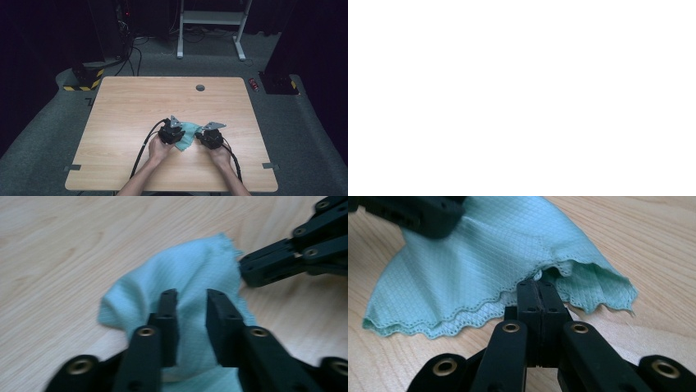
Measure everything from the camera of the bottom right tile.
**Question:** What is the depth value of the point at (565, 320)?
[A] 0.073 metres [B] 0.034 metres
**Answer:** A

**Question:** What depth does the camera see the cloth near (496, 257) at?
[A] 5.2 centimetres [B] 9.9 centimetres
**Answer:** B

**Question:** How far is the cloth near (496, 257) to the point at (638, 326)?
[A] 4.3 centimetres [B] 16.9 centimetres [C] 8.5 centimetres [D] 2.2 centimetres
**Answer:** C

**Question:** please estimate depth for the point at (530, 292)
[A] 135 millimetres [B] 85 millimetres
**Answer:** B

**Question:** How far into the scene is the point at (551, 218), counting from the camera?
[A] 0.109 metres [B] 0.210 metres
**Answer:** A

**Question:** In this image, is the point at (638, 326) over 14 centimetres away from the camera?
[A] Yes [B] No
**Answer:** B

